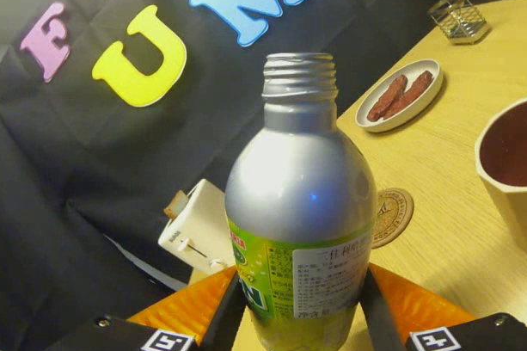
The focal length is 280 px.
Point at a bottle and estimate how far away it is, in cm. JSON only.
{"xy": [301, 187], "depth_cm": 8.8}
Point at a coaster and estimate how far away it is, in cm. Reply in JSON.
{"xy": [396, 201], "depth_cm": 32.2}
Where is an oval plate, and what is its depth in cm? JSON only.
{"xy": [377, 126], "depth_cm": 48.2}
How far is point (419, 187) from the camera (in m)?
0.315
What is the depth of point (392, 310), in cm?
9.2
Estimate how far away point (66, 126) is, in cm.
66.7
